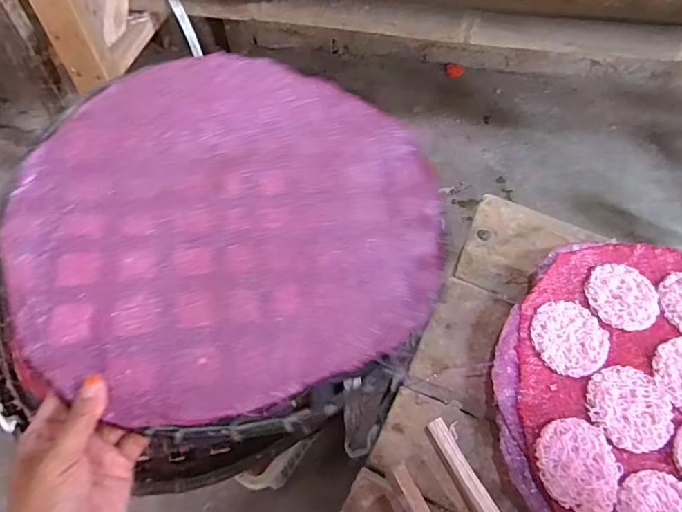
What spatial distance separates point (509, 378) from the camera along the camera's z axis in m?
0.47

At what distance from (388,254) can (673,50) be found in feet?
2.34

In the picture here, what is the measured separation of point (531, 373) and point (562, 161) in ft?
2.66

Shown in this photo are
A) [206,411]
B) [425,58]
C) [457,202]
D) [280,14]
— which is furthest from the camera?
[425,58]

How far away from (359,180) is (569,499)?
0.34m

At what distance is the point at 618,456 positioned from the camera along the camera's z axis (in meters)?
0.43

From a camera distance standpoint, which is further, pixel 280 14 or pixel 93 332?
pixel 280 14

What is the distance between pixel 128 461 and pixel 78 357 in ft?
0.28

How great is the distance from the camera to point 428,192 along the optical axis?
46.8 cm

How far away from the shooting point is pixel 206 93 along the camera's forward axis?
19.22 inches

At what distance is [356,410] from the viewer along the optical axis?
53.8 cm

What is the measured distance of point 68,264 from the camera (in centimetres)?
42.5

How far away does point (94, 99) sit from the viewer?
470 millimetres

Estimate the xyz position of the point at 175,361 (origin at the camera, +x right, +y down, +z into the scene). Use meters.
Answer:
(-0.121, 0.079, 0.393)

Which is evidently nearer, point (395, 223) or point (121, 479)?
point (121, 479)

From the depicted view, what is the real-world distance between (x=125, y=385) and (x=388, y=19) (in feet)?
2.29

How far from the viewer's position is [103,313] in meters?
0.41

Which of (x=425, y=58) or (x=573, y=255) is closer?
(x=573, y=255)

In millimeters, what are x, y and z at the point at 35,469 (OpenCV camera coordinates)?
(-185, 131, 339)

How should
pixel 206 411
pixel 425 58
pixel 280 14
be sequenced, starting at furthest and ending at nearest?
pixel 425 58
pixel 280 14
pixel 206 411

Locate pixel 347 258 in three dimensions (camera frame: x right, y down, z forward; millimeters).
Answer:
(9, 2, 440)

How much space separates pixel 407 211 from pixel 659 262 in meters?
0.32

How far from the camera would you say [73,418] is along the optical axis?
362mm
